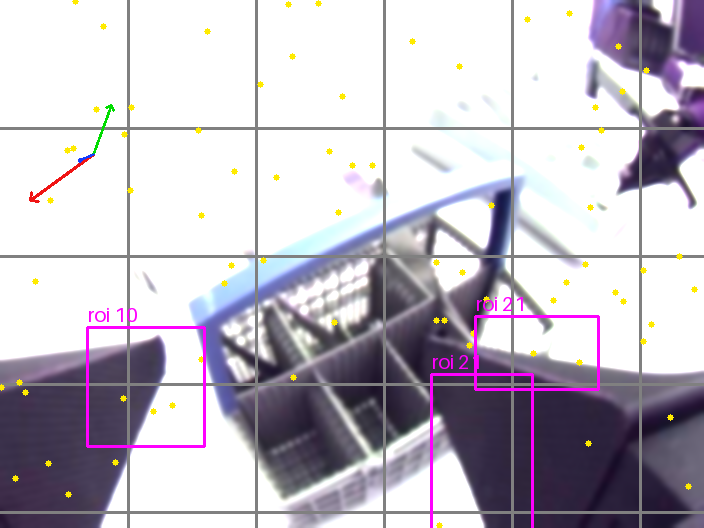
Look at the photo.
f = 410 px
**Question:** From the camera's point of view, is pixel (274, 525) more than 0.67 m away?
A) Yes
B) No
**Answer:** B) No

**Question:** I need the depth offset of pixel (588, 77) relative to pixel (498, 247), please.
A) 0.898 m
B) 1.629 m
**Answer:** A) 0.898 m

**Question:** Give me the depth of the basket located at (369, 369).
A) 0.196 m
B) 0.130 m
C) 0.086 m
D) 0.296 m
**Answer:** D) 0.296 m

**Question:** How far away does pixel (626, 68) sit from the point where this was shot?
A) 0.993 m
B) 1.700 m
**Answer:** A) 0.993 m

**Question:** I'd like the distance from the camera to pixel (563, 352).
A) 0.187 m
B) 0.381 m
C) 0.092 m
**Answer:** B) 0.381 m

